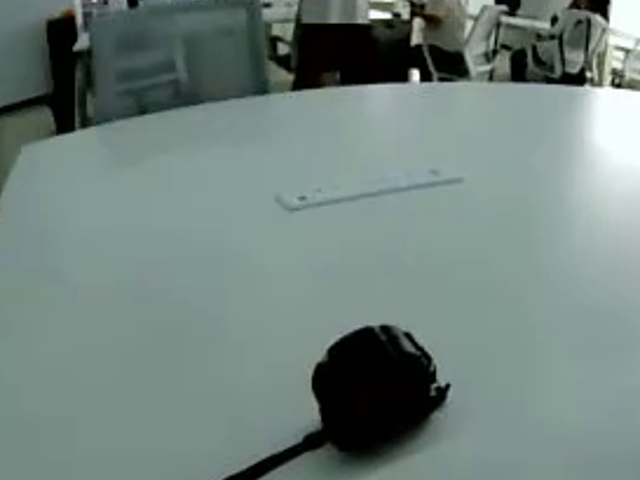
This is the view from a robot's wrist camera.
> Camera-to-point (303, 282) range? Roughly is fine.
21 inches
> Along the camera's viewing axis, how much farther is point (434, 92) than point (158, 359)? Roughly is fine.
29 inches
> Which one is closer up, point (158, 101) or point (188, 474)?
Point (188, 474)
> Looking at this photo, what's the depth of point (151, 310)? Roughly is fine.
19 inches
